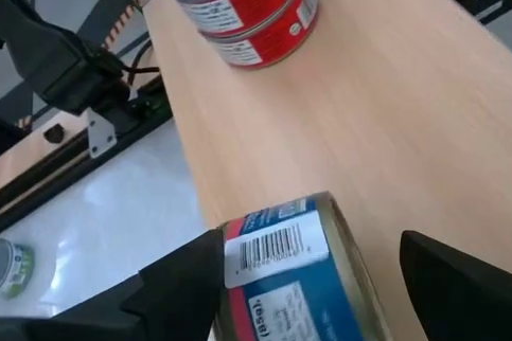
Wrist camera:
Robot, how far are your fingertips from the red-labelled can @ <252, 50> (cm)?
The red-labelled can @ <252, 50> is located 17.0 cm from the end effector's fingertips.

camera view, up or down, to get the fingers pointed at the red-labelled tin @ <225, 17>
To point right at the red-labelled tin @ <225, 17>, the image-frame shift for the gripper is up.

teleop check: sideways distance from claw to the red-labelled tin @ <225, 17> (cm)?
Measured left/right from the fingertips, the red-labelled tin @ <225, 17> sits 4.4 cm left.

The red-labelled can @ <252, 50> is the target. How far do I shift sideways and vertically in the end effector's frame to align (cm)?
The alignment correction needed for the red-labelled can @ <252, 50> in gripper coordinates is 3.0 cm left and 6.6 cm up.

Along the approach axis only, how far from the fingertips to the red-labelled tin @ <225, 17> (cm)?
Depth-wise, along the approach, the red-labelled tin @ <225, 17> lies in front of the fingers by 13.3 cm.

